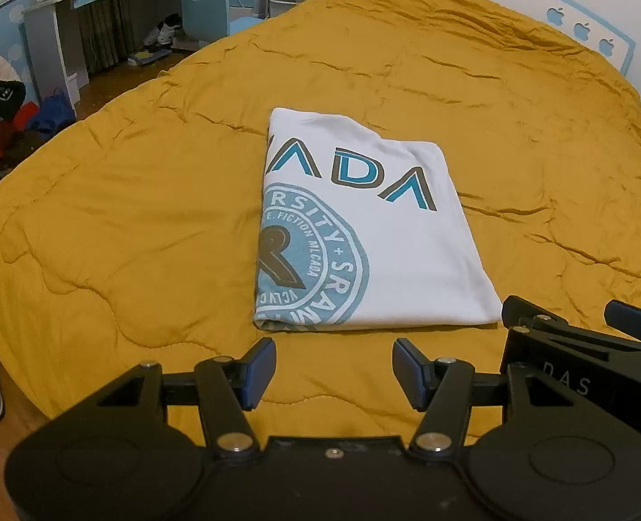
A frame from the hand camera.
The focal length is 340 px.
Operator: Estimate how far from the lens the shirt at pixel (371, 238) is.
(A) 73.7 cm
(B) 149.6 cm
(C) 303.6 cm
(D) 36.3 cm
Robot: (D)
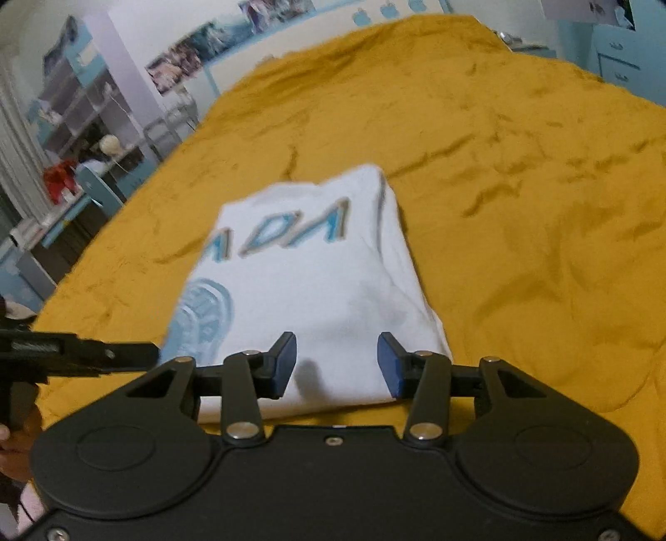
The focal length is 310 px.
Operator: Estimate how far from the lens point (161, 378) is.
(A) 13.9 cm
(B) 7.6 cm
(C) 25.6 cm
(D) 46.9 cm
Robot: (B)
